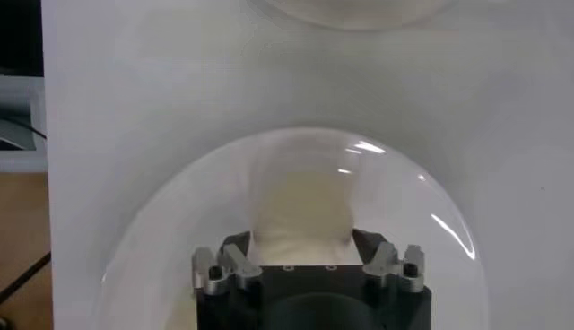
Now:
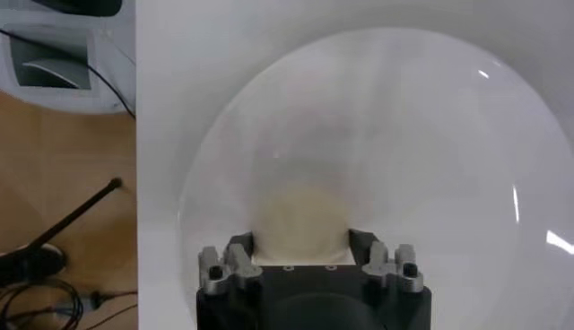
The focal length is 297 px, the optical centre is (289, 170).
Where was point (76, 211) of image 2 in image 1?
[23, 277]
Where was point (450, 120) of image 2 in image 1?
[359, 199]
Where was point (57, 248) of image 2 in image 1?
[2, 318]
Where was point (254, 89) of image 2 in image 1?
[165, 193]
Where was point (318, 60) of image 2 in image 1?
[226, 161]
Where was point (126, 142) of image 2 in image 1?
hidden
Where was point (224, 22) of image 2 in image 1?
[137, 126]
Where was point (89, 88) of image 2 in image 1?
[34, 149]
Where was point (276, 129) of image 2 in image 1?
[193, 225]
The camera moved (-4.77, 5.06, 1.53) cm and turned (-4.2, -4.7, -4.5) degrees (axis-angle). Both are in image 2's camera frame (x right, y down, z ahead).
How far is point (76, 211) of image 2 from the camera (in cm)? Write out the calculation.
Match in image 1: (23, 277)
Lens distortion: small
Without the rotation = (23, 277) rotated by (4.2, 4.7, 4.5) degrees = (63, 229)
Parallax in y = 229 - 211 = 18 px
Pixels from centre = 229 - 170 = 59 px
Depth = (focal length * move down - pixels from centre * move ahead) / parallax = (297 * 5.06 - 59 * 1.53) / 18 = (1502.82 - 90.27) / 18 = 1412.55 / 18 = 78.5 cm
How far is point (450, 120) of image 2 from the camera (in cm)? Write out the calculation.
Match in image 1: (359, 199)
Lens distortion: small
Without the rotation = (359, 199) rotated by (4.2, 4.7, 4.5) degrees = (383, 184)
Parallax in x = 383 - 450 = -67 px
Pixels from centre = 383 - 289 = 94 px
Depth = (focal length * move right - pixels from centre * move ahead) / parallax = (297 * (-4.77) - 94 * 1.53) / (-67) = (-1416.69 - 143.82) / (-67) = -1560.51 / (-67) = 23.3 cm
